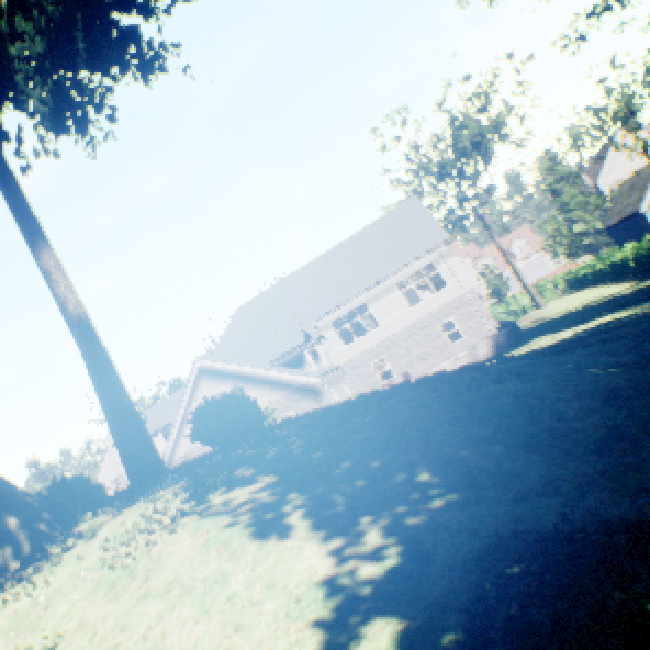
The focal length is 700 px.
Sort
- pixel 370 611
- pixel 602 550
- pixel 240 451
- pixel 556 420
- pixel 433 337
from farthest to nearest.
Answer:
pixel 433 337 → pixel 240 451 → pixel 556 420 → pixel 370 611 → pixel 602 550

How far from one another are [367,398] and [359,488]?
4174 mm

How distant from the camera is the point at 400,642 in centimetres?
535

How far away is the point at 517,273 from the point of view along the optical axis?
220 ft

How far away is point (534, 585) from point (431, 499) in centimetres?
239

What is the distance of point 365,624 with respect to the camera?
584 cm

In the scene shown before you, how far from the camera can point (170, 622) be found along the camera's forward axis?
6.91 meters

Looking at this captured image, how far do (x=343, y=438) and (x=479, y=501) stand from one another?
3309 millimetres

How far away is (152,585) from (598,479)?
15.5 feet

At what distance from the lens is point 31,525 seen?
11.3 meters

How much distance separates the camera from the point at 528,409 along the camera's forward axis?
30.3ft

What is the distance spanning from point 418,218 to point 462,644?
46703mm

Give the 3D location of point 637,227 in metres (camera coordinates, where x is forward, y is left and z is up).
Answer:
(53.41, -21.16, 6.80)

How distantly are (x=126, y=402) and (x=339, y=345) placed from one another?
3329 centimetres

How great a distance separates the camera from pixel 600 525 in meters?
5.98

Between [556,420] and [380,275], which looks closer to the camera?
[556,420]

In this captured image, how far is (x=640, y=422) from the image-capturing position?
25.9ft

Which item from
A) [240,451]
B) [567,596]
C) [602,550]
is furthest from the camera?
[240,451]

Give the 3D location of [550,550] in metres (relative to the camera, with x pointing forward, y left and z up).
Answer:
(5.88, -1.70, -1.76)

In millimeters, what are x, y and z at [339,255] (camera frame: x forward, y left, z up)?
(52299, -697, 5044)

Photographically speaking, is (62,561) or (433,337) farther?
(433,337)

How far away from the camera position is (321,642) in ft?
19.1
